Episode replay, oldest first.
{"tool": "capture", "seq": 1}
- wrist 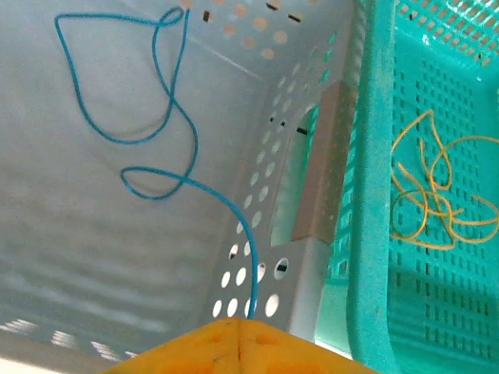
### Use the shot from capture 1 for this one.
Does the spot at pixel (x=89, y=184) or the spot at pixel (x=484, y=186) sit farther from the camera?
the spot at pixel (x=484, y=186)

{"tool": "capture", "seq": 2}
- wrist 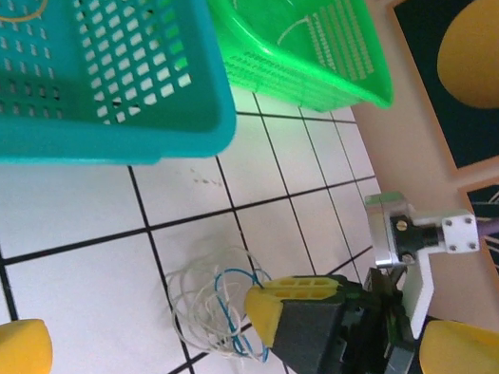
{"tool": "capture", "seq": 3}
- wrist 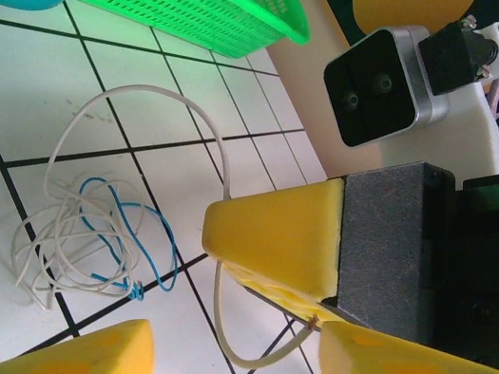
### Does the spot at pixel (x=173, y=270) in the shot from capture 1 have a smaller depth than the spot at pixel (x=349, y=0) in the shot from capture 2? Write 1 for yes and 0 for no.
1

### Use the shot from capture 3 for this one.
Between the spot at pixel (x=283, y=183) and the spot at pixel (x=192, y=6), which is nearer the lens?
the spot at pixel (x=192, y=6)

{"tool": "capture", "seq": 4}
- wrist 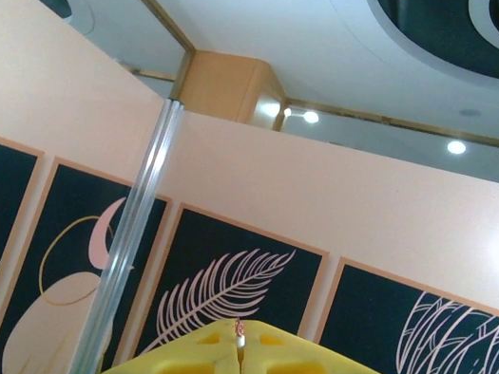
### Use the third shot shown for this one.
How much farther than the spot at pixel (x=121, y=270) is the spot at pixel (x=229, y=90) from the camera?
about 23.2 cm

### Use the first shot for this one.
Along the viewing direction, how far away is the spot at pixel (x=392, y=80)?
about 15.8 cm

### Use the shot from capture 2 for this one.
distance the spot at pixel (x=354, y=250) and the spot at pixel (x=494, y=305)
about 31.1 cm

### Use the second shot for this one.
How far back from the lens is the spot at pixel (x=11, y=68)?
about 22.7 cm

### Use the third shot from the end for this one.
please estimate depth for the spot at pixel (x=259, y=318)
about 24.8 cm

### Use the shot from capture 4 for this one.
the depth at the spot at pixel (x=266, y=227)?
about 74.4 cm

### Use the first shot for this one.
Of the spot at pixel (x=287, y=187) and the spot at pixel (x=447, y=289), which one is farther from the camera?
the spot at pixel (x=447, y=289)

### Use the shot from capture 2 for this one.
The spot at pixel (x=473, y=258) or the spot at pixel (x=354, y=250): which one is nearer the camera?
the spot at pixel (x=354, y=250)

